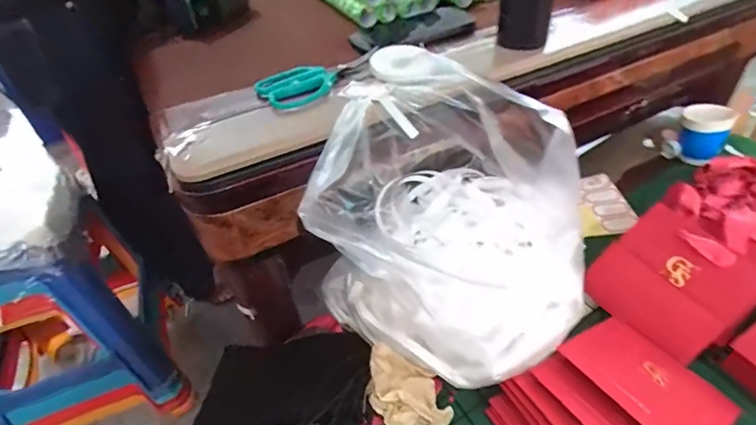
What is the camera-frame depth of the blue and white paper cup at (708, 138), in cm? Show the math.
Edge pixels: (702, 103), (702, 165)
Actual span across the view ≈ 10.2 cm
Span in the image = 165 − 103 = 62 px
Focal length ≈ 450 px
Depth = focal length × actual span / span in the image = 450 × 10.2 / 62 = 74.0 cm
